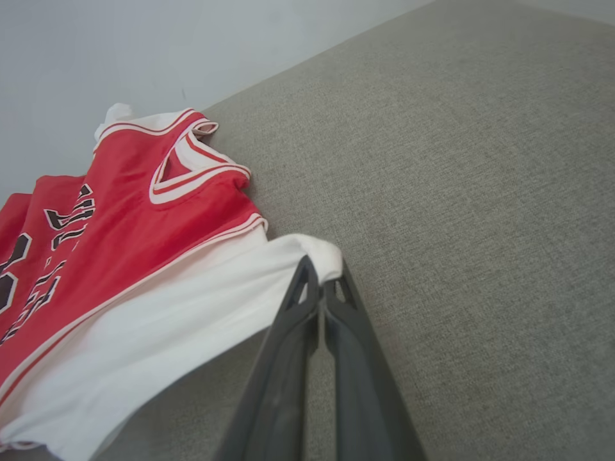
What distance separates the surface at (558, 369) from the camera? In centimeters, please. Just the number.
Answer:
10.6
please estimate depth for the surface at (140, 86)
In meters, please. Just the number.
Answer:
0.552
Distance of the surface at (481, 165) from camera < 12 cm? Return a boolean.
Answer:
false
